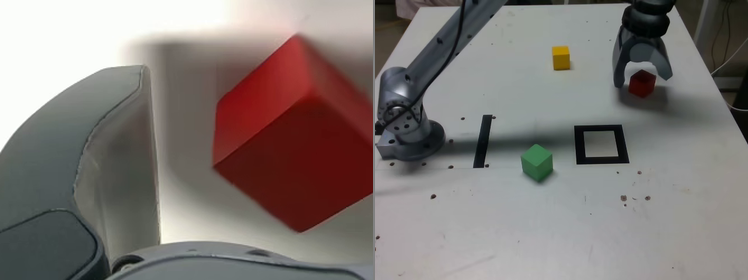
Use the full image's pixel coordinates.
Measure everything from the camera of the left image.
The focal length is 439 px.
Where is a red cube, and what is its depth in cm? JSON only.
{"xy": [303, 134], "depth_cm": 12.5}
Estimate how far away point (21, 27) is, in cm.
16.8
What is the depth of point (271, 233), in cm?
20.1
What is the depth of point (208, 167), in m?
0.19
